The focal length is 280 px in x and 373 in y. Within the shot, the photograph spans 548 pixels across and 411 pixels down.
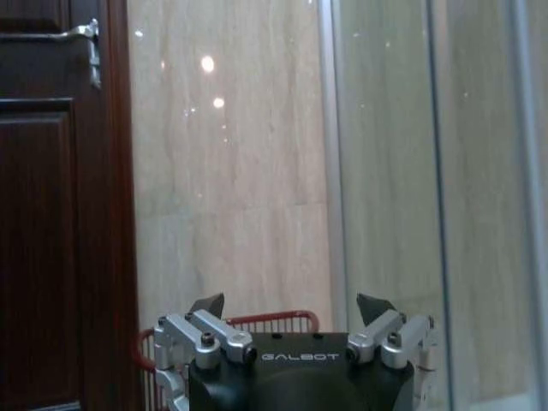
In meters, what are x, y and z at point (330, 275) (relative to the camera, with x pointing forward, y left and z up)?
(0.727, -0.141, -0.122)

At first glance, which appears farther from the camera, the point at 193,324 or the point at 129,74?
the point at 129,74

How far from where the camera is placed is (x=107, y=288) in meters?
0.779

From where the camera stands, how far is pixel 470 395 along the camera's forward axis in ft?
1.154

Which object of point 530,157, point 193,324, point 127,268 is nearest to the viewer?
point 193,324

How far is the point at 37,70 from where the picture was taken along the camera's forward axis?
2.524 ft

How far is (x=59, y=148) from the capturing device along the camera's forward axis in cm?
77.3

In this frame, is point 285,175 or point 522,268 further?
point 285,175

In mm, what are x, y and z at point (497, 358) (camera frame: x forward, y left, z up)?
(325, -258, -127)

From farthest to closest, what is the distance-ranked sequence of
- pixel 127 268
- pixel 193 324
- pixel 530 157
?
pixel 127 268
pixel 530 157
pixel 193 324

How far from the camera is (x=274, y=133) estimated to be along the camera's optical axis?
29.35 inches

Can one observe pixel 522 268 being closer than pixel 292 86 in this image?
Yes

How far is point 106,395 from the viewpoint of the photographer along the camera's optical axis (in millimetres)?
773

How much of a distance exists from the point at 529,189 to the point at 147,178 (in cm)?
72.6

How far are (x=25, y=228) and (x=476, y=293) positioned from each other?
102.4 cm

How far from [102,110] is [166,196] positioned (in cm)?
22.7

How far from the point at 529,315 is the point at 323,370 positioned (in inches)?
11.95

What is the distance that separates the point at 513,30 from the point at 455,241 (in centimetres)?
19.1

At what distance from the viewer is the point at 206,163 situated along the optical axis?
723 mm

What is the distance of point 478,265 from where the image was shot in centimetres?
34.1

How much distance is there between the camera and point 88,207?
779mm

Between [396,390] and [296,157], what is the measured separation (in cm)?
65.2

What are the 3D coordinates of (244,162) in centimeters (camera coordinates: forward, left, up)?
(73.4, 8.5, 9.9)
